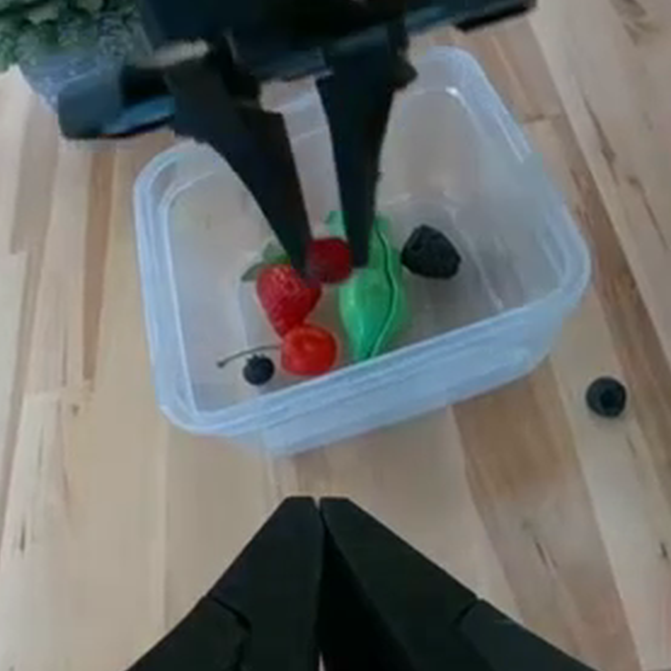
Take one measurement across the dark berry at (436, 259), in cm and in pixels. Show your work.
Actual span ≈ 2.8 cm
Edges: (407, 240), (457, 273)
Span in pixels = √((457 − 407)² + (273 − 240)²) = 60 px
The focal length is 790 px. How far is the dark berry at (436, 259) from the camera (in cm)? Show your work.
Depth = focal length × actual span / span in pixels = 790 × 2.8 / 60 = 36.9 cm
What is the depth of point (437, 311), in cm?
35.9
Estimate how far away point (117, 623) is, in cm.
33.2
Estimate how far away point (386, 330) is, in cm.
34.7
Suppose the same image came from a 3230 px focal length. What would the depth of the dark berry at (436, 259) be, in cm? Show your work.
Depth = focal length × actual span / span in pixels = 3230 × 2.8 / 60 = 150.7 cm
